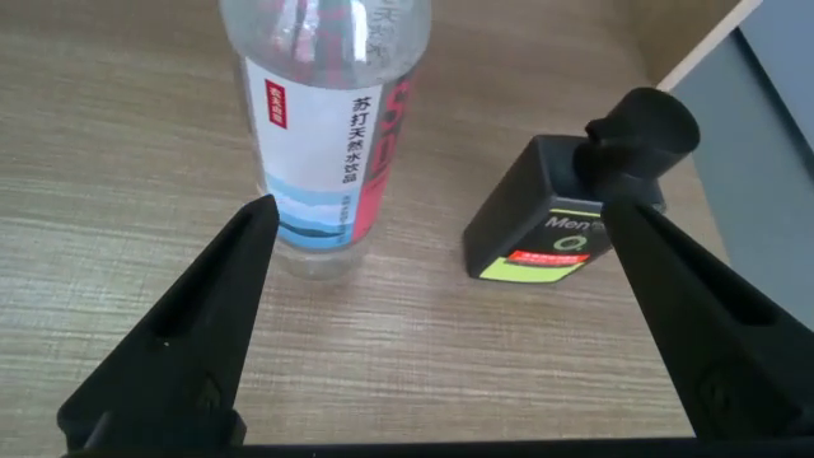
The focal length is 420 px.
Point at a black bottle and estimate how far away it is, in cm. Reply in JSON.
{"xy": [541, 218], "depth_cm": 17.8}
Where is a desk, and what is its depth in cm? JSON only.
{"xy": [102, 242], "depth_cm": 20.6}
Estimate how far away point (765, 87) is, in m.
1.678
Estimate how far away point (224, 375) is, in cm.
8.0
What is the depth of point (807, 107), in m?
1.544
